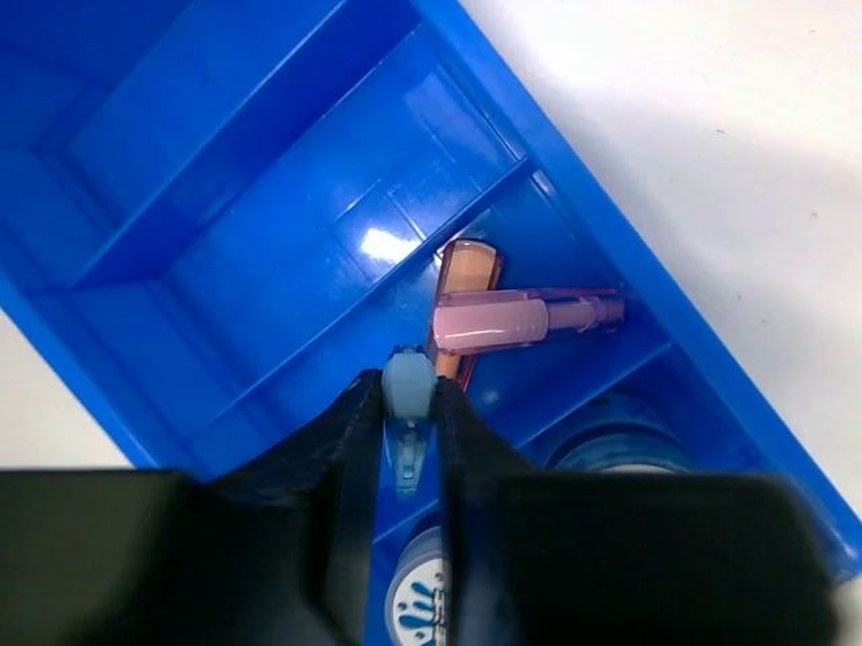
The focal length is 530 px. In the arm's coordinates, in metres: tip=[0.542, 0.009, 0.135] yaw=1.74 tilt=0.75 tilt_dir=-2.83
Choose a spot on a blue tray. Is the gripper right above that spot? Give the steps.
Blue tray: pixel (240, 181)
Going straight down, the gripper lands at: (409, 386)
Gap right in the picture ≈ -0.098 m
Gap up in the picture ≈ 0.072 m
Picture right, in the arm's axes = (cos(yaw), sin(yaw)) = (cos(1.74), sin(1.74)) = (-0.168, 0.986)
Picture up, in the arm's axes = (-sin(yaw), cos(yaw)) = (-0.986, -0.168)
Move = gap right × picture right + gap up × picture up = -0.098 × (-0.168, 0.986) + 0.072 × (-0.986, -0.168) = (-0.055, -0.109) m
Target = tip + move = (0.542, 0.009) + (-0.055, -0.109) = (0.487, -0.100) m
Length of the move = √((-0.055)² + (-0.109)²) = 0.122 m
Lined up (within 0.02 m)? 0.122 ≥ 0.02, so no
